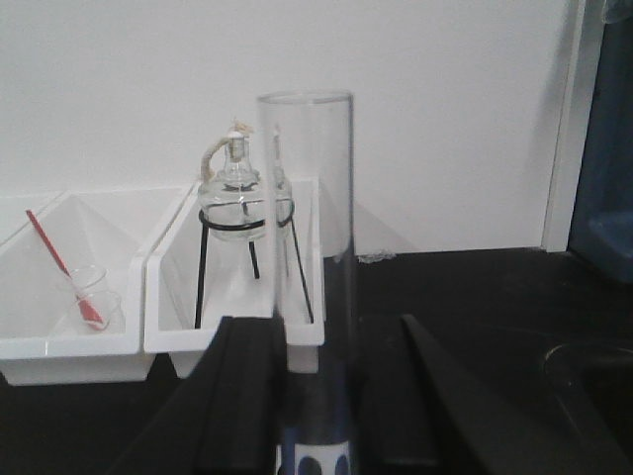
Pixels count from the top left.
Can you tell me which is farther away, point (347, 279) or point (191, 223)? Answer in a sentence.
Point (191, 223) is further.
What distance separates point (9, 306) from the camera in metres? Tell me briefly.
Close to 0.462 m.
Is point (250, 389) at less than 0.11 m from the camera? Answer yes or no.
Yes
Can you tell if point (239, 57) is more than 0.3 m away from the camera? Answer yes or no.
Yes
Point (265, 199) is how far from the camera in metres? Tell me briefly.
Close to 0.454 m.
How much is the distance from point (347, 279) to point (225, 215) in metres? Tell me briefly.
Straight line: 0.358 m.
